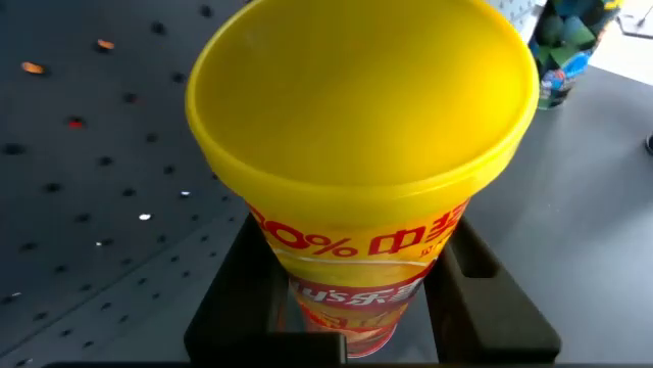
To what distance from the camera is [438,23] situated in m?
0.066

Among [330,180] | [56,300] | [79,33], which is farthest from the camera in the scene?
[56,300]

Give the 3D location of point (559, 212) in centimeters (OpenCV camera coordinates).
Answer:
(21.4, 1.9, 30.8)

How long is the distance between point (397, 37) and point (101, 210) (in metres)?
0.209

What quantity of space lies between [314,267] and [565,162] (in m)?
0.380

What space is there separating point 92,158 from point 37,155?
0.077 ft

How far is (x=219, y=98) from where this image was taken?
0.061 metres

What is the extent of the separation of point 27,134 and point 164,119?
0.065 meters

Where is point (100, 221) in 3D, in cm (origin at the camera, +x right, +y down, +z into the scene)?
(-14.2, 1.9, 20.4)

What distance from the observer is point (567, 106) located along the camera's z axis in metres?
0.419

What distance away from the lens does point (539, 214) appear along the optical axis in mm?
307

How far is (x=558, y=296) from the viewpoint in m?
0.253

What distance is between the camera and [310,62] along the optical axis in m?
0.064

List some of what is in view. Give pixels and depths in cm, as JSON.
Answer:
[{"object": "can", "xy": [363, 92], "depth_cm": 6.0}]

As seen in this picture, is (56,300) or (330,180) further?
(56,300)

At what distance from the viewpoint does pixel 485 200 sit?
32.0 centimetres

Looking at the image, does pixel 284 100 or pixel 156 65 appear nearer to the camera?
pixel 284 100

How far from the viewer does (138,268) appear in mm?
237
